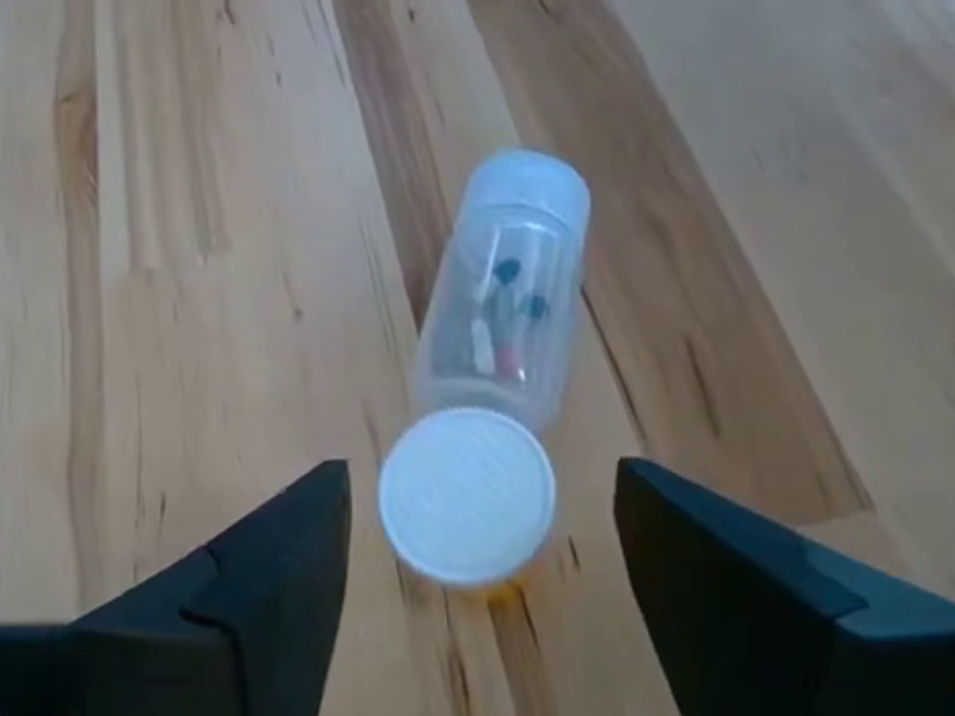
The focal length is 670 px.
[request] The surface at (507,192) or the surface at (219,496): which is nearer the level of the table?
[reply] the surface at (219,496)
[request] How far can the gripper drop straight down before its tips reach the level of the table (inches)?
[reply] approx. 1.9 inches
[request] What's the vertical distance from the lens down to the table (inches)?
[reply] approx. 6.2 inches
